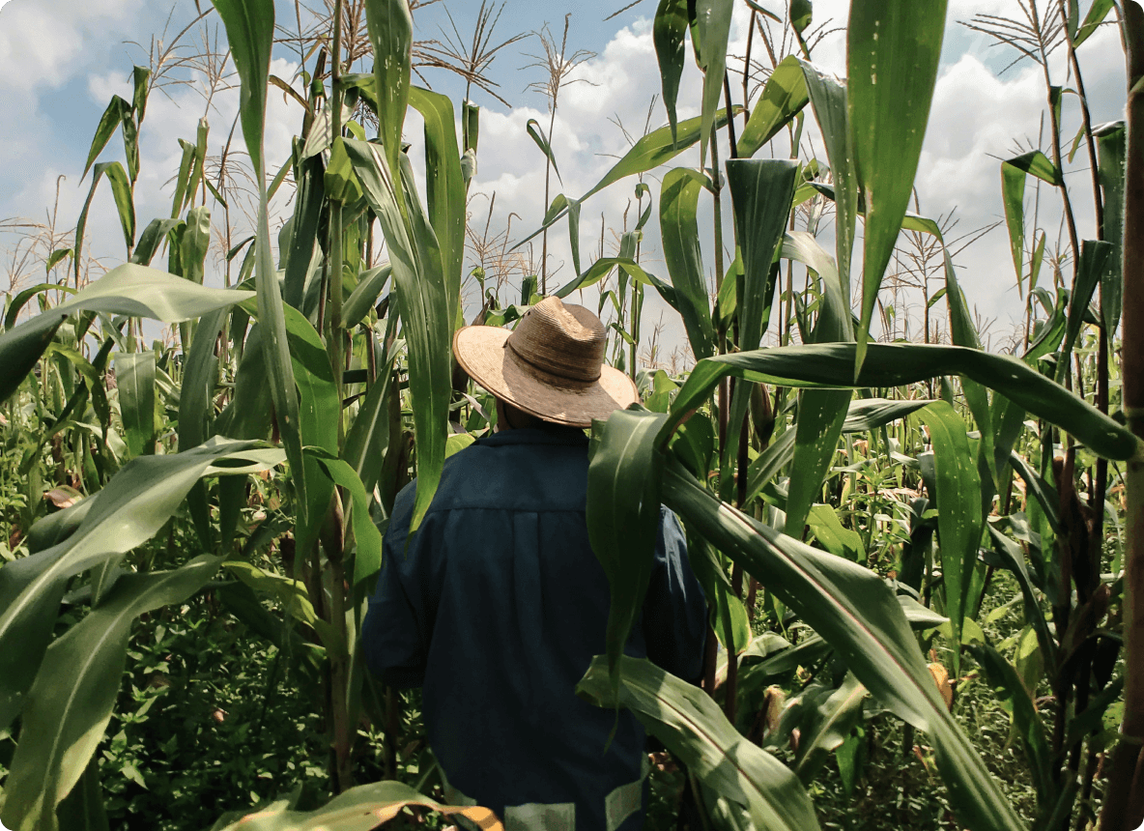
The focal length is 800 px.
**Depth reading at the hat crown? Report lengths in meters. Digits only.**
1.43

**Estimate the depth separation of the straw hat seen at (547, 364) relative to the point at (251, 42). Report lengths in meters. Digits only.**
0.58

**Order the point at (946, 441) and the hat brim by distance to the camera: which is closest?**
point at (946, 441)

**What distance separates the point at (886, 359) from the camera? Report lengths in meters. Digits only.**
0.85

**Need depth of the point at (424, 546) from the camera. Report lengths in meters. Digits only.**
1.37

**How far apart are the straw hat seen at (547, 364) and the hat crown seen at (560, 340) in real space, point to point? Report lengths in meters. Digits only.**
0.05

